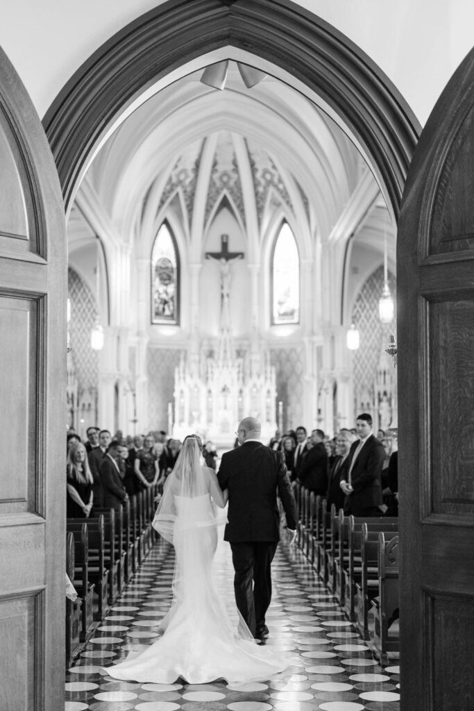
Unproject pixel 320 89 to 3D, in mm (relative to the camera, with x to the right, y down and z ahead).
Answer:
(548, -1731, 5922)

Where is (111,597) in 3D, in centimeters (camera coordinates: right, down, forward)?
(-126, 242, 908)

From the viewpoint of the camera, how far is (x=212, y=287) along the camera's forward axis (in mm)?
33188

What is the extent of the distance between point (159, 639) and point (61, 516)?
2445mm

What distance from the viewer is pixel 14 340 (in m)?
4.36

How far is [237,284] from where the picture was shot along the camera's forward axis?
33.2m

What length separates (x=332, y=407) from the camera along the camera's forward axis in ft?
82.2

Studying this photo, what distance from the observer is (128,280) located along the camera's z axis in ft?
82.2

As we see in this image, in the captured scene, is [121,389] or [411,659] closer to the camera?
[411,659]

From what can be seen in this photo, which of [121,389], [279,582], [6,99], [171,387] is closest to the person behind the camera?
[6,99]

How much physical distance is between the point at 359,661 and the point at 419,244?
140 inches

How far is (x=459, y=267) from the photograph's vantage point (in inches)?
168

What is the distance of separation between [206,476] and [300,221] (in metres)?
22.1

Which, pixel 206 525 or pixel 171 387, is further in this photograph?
pixel 171 387

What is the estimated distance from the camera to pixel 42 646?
14.2 feet

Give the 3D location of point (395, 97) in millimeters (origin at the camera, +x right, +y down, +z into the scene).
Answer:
(991, -1607, 5660)

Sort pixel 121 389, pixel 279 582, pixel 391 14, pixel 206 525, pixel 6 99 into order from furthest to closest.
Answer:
pixel 121 389
pixel 279 582
pixel 206 525
pixel 391 14
pixel 6 99

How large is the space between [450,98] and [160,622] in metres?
4.87

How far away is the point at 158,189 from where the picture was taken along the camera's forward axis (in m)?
28.4

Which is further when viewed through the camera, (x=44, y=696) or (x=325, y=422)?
(x=325, y=422)

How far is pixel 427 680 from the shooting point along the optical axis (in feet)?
14.0

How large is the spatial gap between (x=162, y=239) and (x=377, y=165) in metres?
26.9

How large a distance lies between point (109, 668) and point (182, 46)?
13.8 ft
